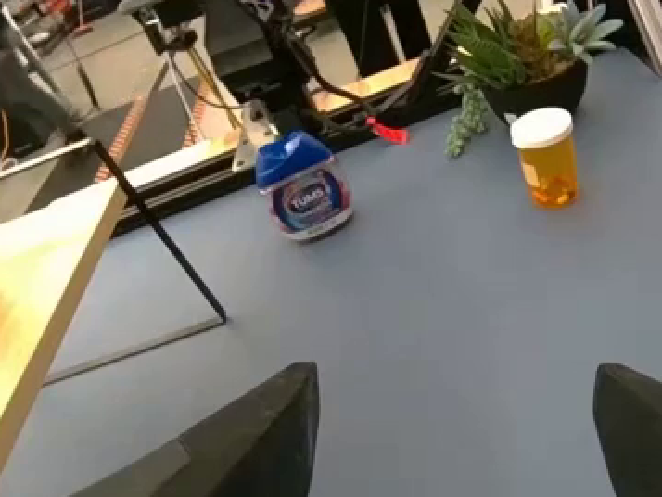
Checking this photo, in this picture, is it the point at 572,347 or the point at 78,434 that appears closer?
the point at 572,347

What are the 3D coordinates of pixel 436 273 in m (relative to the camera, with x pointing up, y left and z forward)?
(-0.019, -0.081, 0.452)

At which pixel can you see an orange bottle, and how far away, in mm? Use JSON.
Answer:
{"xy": [546, 154], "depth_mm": 434}

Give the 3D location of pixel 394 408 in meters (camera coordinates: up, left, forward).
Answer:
(-0.101, -0.040, 0.371)

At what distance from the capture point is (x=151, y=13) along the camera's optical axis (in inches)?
43.50

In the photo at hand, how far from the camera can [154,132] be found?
3195 mm

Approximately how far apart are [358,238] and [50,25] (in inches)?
186.06

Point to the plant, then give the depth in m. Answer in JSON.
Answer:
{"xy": [520, 47], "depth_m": 0.507}

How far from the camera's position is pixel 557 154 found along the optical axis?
1.424 ft

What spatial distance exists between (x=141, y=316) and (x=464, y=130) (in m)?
0.351

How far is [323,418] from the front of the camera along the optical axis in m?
0.389

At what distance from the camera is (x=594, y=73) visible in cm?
59.2

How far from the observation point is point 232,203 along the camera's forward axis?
67.9 centimetres

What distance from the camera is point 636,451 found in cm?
8.3

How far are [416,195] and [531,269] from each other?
6.24 inches

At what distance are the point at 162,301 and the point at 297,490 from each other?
0.512m

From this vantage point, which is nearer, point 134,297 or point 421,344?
point 421,344

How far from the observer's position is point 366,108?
2.213ft

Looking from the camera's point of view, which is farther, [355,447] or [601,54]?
[601,54]
